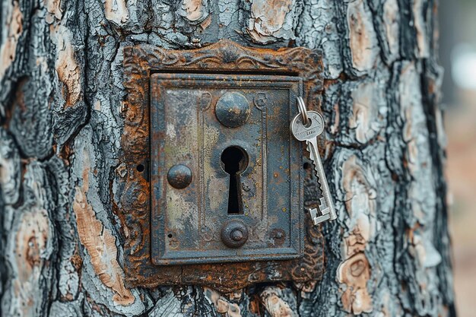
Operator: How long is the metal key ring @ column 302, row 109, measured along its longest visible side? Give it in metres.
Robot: 0.017 m
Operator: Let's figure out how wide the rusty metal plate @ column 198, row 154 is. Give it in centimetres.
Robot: 10.4 cm
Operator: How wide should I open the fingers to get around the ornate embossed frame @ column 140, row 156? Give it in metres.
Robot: 0.118 m
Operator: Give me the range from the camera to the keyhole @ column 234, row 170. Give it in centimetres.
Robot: 54.5 cm
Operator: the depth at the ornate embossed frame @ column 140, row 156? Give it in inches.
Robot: 20.8 in
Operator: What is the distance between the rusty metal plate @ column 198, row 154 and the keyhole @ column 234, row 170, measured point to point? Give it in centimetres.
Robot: 2.9 cm
